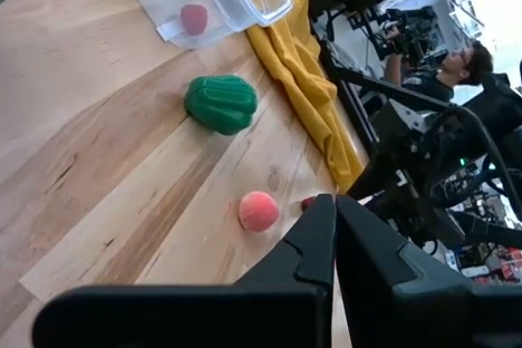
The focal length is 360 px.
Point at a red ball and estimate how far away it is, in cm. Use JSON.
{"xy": [258, 213], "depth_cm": 30.1}
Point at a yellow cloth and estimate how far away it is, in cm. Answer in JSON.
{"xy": [286, 46], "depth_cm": 50.2}
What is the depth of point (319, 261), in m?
0.065
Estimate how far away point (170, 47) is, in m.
0.294
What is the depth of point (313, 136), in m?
0.531
